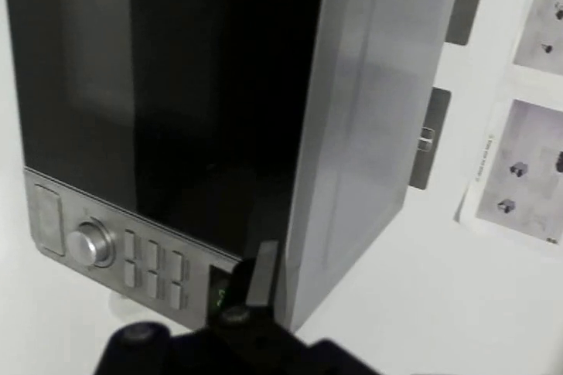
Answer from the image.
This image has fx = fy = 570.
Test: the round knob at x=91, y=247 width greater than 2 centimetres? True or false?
True.
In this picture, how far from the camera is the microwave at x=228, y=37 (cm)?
31.4
